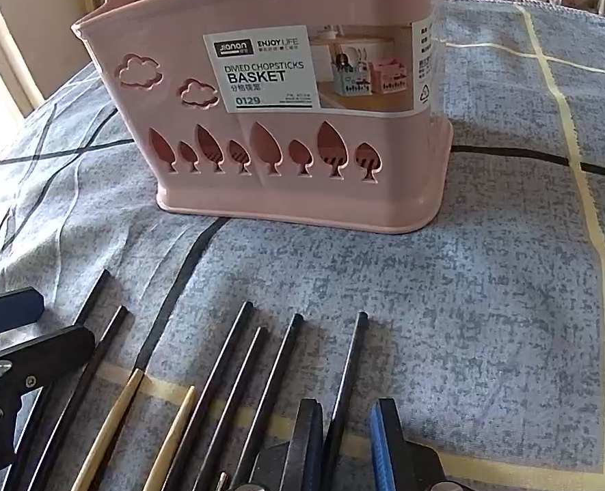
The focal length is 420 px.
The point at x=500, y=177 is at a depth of 17.9cm.
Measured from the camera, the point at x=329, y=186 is 17.0cm away.
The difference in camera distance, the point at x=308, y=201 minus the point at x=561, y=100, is -3.9cm.
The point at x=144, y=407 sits 13.6cm from the camera.
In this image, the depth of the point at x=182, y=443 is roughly 12.3cm.
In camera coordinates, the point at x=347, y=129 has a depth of 14.7cm.
